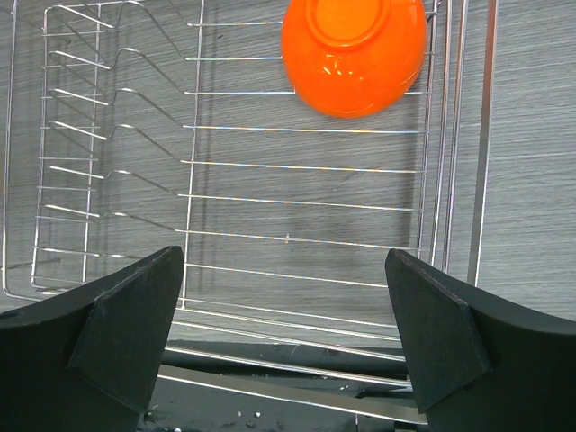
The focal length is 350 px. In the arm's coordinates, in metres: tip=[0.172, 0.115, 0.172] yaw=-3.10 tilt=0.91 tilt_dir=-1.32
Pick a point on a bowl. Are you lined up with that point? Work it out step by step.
Bowl: pixel (353, 53)
Going straight down, the gripper lands at: (334, 238)
Error right in the picture ~ 0.022 m
Error up in the picture ~ 0.121 m
Picture right, in the arm's axes = (cos(yaw), sin(yaw)) = (cos(-3.10), sin(-3.10)) = (-0.999, -0.042)
Picture up, in the arm's axes = (-sin(yaw), cos(yaw)) = (0.042, -0.999)
Move = error right * picture right + error up * picture up = 0.022 * (-0.999, -0.042) + 0.121 * (0.042, -0.999) = (-0.017, -0.122) m
Goal = tip + move = (0.172, 0.115) + (-0.017, -0.122) = (0.155, -0.007) m
Distance to move = sqrt((-0.017)**2 + (-0.122)**2) = 0.123 m
Lined up (within 0.02 m)? 0.123 >= 0.02, so no
